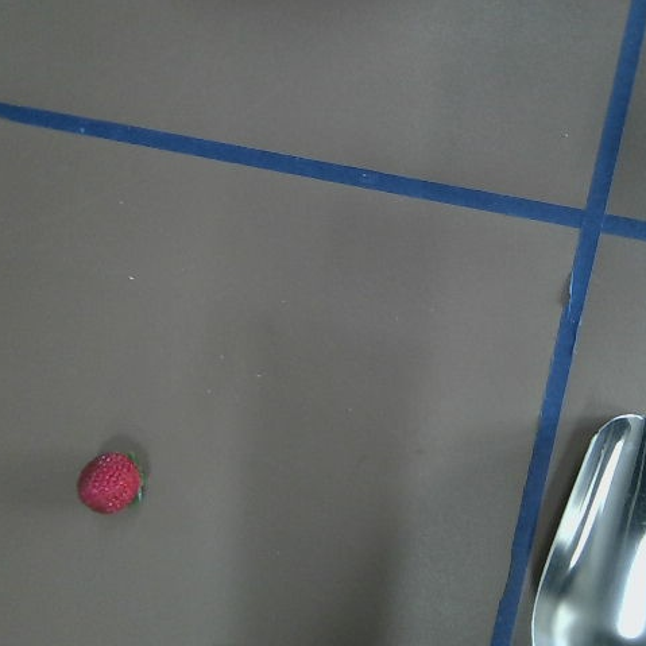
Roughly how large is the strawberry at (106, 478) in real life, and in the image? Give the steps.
Actual size: about 3.1 cm
Opposite edges: (96, 457), (122, 509)
Size in pixels = sqrt((122 - 96)^2 + (509 - 457)^2) = 58 px
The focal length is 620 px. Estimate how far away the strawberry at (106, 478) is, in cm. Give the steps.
Depth = focal length * actual size / size in pixels = 620 * 3.1 / 58 = 33.1 cm
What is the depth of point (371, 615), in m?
0.338
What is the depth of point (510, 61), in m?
0.330
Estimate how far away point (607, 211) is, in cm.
32.4
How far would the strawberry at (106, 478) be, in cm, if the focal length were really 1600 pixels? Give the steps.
Depth = focal length * actual size / size in pixels = 1600 * 3.1 / 58 = 85.5 cm
